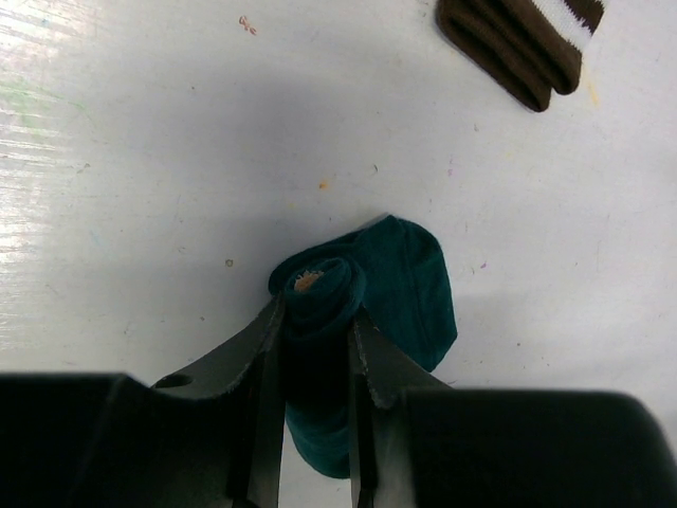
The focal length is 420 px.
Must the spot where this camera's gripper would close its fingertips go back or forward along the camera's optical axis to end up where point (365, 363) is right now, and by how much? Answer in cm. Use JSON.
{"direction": "back", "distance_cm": 6.1}

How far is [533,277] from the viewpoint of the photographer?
0.223m

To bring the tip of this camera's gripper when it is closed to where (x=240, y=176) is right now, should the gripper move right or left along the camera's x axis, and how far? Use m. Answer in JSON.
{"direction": "left", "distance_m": 0.026}

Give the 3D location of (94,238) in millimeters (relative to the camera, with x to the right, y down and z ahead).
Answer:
(-74, -6, 125)

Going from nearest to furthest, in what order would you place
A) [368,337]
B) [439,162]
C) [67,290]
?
1. [368,337]
2. [67,290]
3. [439,162]

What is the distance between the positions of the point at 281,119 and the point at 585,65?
146 mm

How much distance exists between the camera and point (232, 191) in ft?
0.453

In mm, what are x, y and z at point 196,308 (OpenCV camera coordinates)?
(-50, 18, 147)

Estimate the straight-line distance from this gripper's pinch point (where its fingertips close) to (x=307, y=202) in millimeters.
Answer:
38

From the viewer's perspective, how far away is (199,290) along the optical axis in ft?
0.476

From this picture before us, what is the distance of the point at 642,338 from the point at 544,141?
0.207 m

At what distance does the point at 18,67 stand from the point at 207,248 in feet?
0.227

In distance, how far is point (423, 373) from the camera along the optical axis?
0.276ft

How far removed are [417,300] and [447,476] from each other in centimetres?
14.4

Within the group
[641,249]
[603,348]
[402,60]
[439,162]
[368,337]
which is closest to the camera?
[368,337]

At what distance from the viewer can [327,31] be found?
13.3cm

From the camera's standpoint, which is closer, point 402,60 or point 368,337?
point 368,337

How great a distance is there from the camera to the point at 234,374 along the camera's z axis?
0.081 m

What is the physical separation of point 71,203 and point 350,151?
91 millimetres

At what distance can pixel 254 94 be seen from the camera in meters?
0.130

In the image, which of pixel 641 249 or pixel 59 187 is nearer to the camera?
pixel 59 187

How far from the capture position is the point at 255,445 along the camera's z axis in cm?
8.3

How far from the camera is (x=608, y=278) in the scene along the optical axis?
25.5 cm

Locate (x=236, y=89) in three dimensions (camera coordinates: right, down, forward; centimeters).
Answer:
(-3.1, -5.2, 12.8)

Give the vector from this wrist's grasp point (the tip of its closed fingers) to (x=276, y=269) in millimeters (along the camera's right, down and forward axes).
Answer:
(-17, -13, 5)

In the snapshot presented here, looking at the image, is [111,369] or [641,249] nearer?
[111,369]

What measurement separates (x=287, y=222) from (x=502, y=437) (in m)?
0.126
